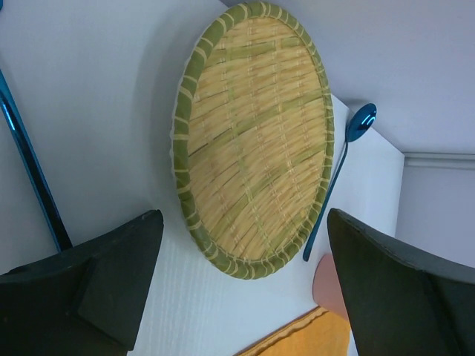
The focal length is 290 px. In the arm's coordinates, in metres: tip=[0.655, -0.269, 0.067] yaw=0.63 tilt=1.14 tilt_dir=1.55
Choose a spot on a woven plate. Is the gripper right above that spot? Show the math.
Woven plate: pixel (253, 129)
Spot straight below the gripper: (204, 210)
Gap right in the image ≈ 0.042 m
Gap up in the image ≈ 0.050 m
Image right, in the arm's axes = (cos(yaw), sin(yaw)) = (cos(0.63), sin(0.63)) = (0.808, 0.589)
Image up, in the arm's axes = (-sin(yaw), cos(yaw)) = (-0.589, 0.808)
Move = gap right · image right + gap up · image up = 0.042 · (0.808, 0.589) + 0.050 · (-0.589, 0.808) = (0.004, 0.065) m
Goal = tip + move = (0.655, -0.269) + (0.004, 0.065) = (0.659, -0.204) m
Distance to move = √(0.004² + 0.065²) = 0.065 m
Lined up (within 0.02 m)? 0.065 ≥ 0.02, so no
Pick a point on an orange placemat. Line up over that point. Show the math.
Orange placemat: pixel (319, 333)
Spot straight below the gripper: (204, 210)
Gap right in the image ≈ 0.190 m
Gap up in the image ≈ -0.171 m
Image right, in the arm's axes = (cos(yaw), sin(yaw)) = (cos(0.63), sin(0.63)) = (0.808, 0.589)
Image up, in the arm's axes = (-sin(yaw), cos(yaw)) = (-0.589, 0.808)
Move = gap right · image right + gap up · image up = 0.190 · (0.808, 0.589) + (-0.171) · (-0.589, 0.808) = (0.254, -0.026) m
Goal = tip + move = (0.655, -0.269) + (0.254, -0.026) = (0.909, -0.295) m
Distance to move = √(0.254² + (-0.026)²) = 0.255 m
Lined up before moving (within 0.02 m)? 0.255 ≥ 0.02, so no
